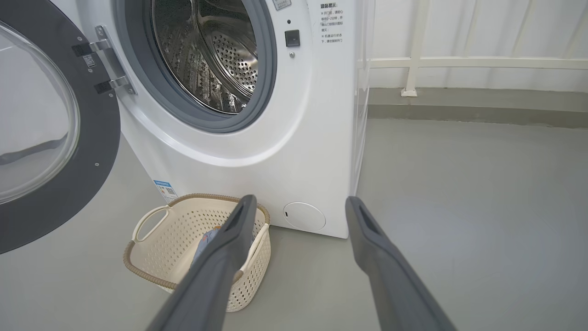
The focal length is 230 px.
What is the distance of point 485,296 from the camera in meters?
0.41

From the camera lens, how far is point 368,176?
0.74m

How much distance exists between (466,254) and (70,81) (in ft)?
2.78

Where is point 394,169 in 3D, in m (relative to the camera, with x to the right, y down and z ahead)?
(0.331, 0.025, 0.750)

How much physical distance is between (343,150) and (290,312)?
32.7 cm

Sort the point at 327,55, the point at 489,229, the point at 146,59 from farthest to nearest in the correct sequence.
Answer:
the point at 489,229
the point at 146,59
the point at 327,55

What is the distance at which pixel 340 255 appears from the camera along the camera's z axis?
0.52 m

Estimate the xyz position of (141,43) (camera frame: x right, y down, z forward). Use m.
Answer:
(-0.291, -0.227, 0.430)

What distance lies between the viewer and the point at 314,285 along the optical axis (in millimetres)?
474

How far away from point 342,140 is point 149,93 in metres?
0.41

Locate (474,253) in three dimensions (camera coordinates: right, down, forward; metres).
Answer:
(0.393, 0.198, 0.483)

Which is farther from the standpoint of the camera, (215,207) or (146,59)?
(215,207)

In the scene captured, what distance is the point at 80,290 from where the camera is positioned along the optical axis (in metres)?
0.53

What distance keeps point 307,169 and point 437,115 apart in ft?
2.65

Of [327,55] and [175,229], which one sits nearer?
[327,55]

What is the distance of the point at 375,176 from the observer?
0.73 m

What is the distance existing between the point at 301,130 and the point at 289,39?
0.14 m

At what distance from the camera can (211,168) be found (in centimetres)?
53.5

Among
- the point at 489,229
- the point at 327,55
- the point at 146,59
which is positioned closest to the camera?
the point at 327,55

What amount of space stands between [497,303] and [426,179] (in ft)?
1.20

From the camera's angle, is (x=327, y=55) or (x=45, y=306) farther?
(x=45, y=306)

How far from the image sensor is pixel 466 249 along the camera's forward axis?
0.49m

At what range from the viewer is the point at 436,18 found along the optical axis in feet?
2.98
